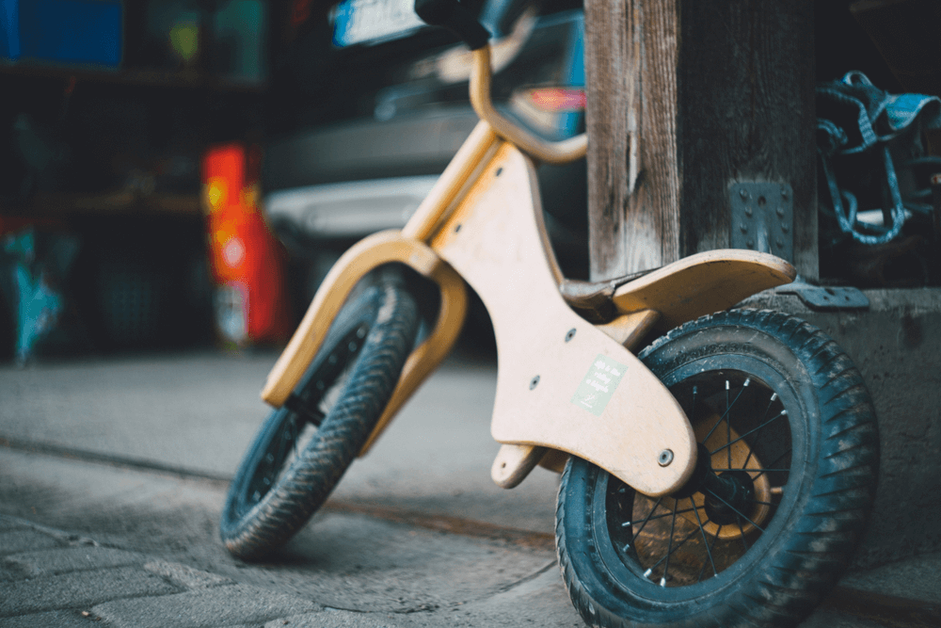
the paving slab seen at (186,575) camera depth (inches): 46.1
